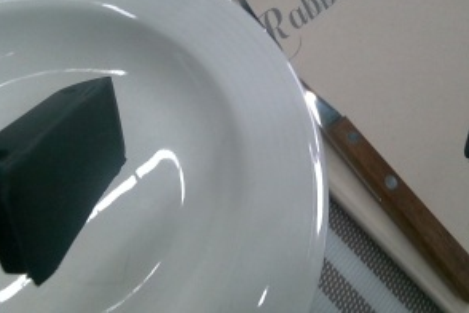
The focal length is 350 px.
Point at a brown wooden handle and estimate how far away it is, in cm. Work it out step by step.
Position in the image: (402, 205)
Edges: (394, 220), (419, 198)
Size in pixels = √((419 - 394)² + (220 - 198)²) = 33 px
Physical size ≈ 1.5 cm
Distance from the camera = focal length × physical size / size in pixels = 350 × 1.5 / 33 = 15.9 cm
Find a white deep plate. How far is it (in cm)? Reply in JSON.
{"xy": [59, 13], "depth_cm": 15.3}
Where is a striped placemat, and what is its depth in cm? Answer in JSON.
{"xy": [362, 285], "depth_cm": 15.3}
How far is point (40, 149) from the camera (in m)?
0.060
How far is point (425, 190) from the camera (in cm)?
17.4
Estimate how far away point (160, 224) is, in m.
0.144
